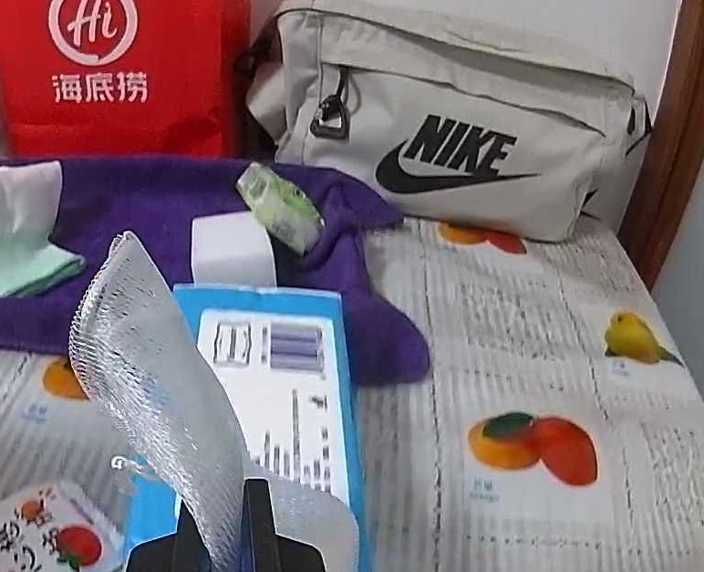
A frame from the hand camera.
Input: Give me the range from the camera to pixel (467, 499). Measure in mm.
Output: 273 mm
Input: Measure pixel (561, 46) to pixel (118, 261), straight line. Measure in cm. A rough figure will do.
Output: 50 cm
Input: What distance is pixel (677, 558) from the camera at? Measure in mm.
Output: 258 mm
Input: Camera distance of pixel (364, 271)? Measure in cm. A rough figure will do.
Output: 37 cm
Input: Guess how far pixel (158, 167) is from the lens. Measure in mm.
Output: 456 mm
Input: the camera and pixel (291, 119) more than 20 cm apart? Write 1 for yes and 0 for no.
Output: 1
